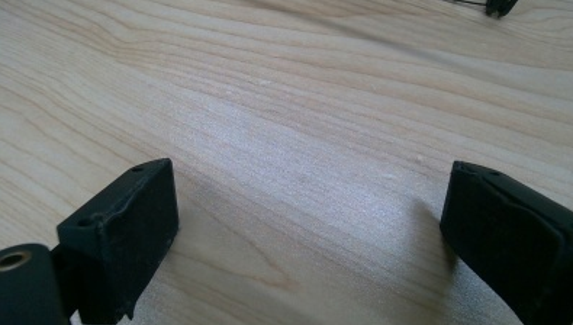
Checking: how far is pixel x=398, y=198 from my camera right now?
Approximately 4.1 inches.
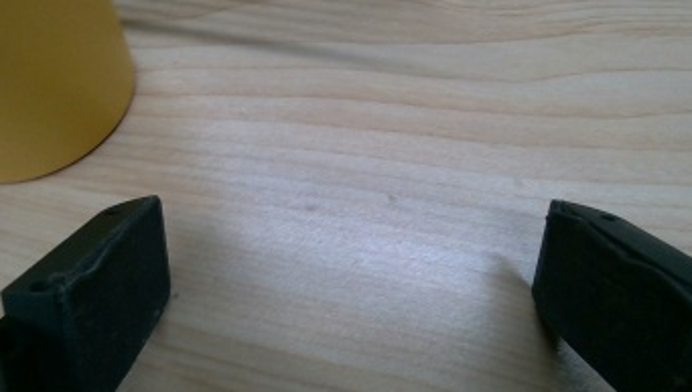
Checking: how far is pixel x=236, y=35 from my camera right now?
Approximately 5.3 inches.
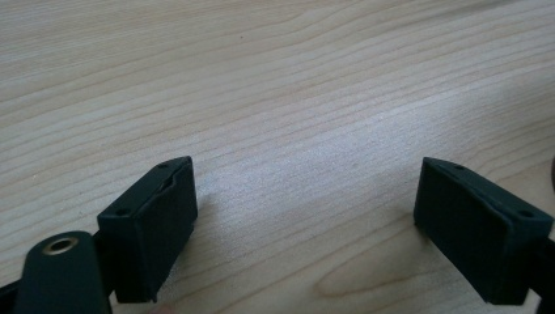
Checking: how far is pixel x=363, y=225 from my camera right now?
Approximately 4.0 inches.
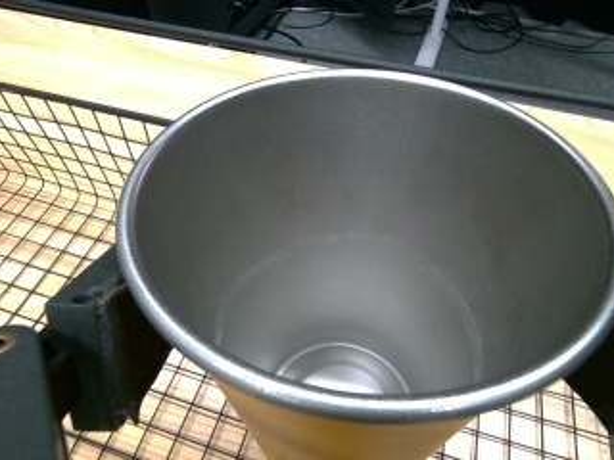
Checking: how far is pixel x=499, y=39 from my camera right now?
Approximately 62.0 inches.
